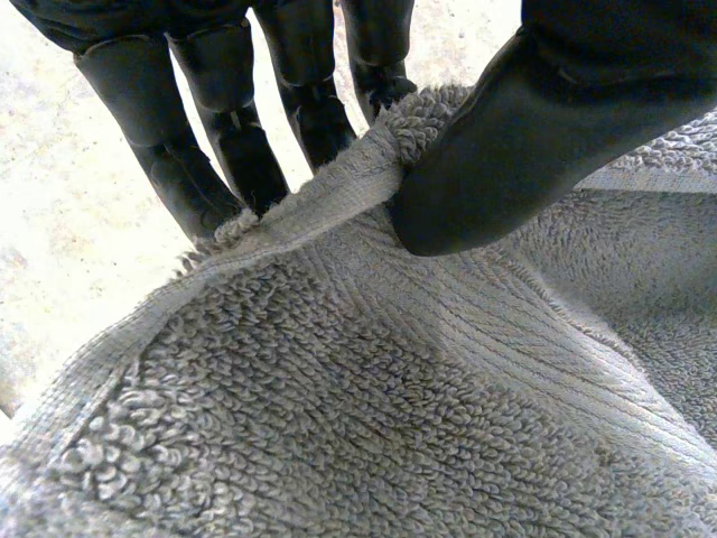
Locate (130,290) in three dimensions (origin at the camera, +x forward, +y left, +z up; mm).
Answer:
(534, 280, -22)

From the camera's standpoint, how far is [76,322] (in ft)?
1.72

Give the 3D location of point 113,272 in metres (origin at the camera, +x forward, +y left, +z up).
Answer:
(0.527, 0.296, 0.000)

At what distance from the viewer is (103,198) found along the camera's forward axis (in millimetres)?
513

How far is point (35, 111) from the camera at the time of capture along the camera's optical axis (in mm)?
487

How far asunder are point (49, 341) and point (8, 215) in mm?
152

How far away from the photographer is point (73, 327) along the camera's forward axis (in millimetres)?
525

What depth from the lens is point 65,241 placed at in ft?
1.67

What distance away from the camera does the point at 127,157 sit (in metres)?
0.51

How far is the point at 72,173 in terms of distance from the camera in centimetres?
50.2

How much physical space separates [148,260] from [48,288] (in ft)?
0.38

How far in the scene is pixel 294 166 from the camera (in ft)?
1.83

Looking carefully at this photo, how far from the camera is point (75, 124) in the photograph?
1.630 ft

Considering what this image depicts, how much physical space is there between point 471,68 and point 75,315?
0.60m

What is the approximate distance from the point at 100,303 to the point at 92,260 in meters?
0.05

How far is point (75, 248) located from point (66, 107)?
0.16 meters

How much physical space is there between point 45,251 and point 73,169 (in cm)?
10.1

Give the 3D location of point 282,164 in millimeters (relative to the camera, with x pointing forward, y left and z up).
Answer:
(555, 97, 137)
